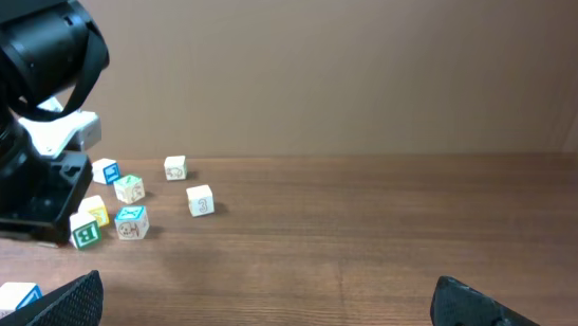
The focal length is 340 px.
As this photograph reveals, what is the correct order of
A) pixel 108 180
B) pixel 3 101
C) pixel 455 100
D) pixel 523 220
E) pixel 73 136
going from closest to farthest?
1. pixel 3 101
2. pixel 73 136
3. pixel 523 220
4. pixel 108 180
5. pixel 455 100

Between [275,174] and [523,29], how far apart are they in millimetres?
460

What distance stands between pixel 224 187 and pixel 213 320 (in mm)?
248

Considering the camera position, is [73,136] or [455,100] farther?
[455,100]

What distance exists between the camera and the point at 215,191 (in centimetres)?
51.6

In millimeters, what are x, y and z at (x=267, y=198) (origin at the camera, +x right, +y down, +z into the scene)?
(-31, 52, 498)

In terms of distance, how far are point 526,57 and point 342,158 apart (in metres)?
0.340

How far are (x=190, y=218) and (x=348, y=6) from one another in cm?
39.8

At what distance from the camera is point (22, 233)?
243mm

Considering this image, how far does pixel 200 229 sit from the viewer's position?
0.428 metres

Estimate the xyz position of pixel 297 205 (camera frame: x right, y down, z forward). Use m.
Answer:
(0.011, 0.060, 0.481)

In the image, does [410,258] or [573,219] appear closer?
[410,258]

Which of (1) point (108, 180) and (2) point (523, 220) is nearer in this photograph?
(2) point (523, 220)

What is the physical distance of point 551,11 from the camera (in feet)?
1.835

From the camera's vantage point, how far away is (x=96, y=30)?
0.746ft

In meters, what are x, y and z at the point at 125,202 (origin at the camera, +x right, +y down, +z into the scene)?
(-0.240, 0.058, 0.486)

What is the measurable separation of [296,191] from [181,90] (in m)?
0.268

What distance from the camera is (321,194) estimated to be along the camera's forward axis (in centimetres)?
51.3

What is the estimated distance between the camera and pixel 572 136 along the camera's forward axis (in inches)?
25.66

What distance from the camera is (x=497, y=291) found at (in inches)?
13.51

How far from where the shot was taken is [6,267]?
14.02 inches

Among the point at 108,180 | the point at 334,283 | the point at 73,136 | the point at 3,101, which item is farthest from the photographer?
the point at 108,180

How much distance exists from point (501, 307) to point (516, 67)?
64.5cm
